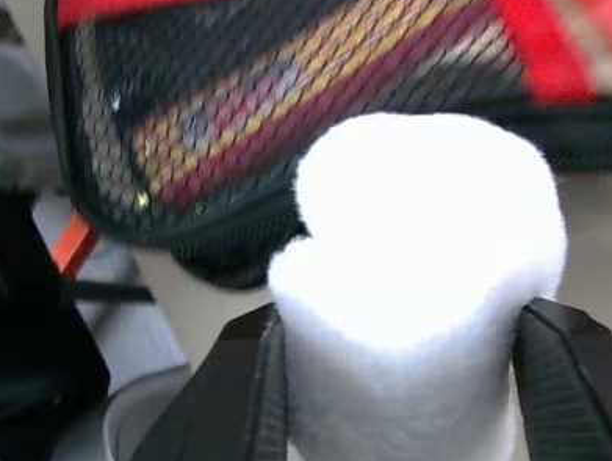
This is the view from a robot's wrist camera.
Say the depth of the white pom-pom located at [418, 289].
About 3.2 in.
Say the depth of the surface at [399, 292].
About 3.2 in.
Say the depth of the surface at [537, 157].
About 3.8 in.
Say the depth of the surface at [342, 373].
About 3.3 in.
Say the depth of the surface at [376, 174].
About 3.7 in.
